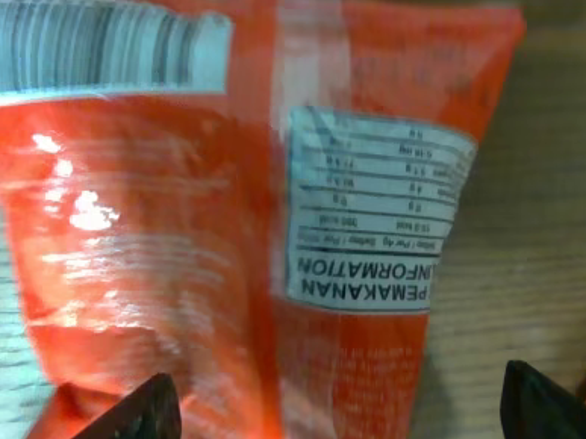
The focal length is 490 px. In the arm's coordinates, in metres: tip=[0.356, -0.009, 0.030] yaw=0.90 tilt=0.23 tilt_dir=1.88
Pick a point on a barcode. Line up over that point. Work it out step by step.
Barcode: pixel (65, 44)
Where the gripper would land: (309, 324)
Gap right in the image ≈ -0.046 m
Gap up in the image ≈ 0.067 m
Image right, in the arm's axes = (cos(yaw), sin(yaw)) = (cos(0.90), sin(0.90)) = (0.622, 0.783)
Image up, in the arm's axes = (-sin(yaw), cos(yaw)) = (-0.783, 0.622)
Move = gap right * image right + gap up * image up = -0.046 * (0.622, 0.783) + 0.067 * (-0.783, 0.622) = (-0.081, 0.006) m
Goal = tip + move = (0.356, -0.009) + (-0.081, 0.006) = (0.275, -0.003) m
Length of the move = sqrt((-0.081)^2 + 0.006^2) = 0.081 m
Already lined up (within 0.02 m)? 0.081 >= 0.02, so no
